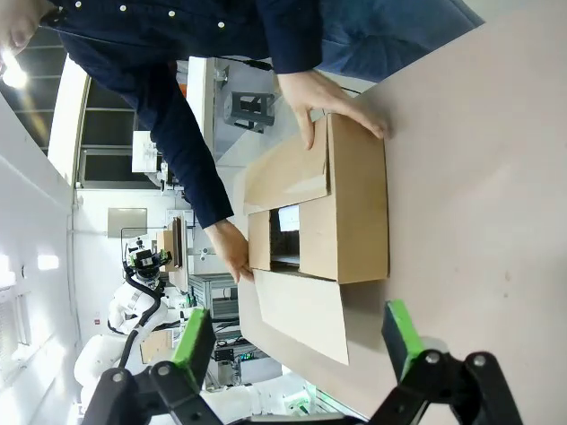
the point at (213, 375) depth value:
2.38 m.
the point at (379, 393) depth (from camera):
0.48 m.
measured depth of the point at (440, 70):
0.39 m.
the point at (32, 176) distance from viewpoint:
3.15 m.
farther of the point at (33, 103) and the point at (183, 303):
The point at (33, 103).
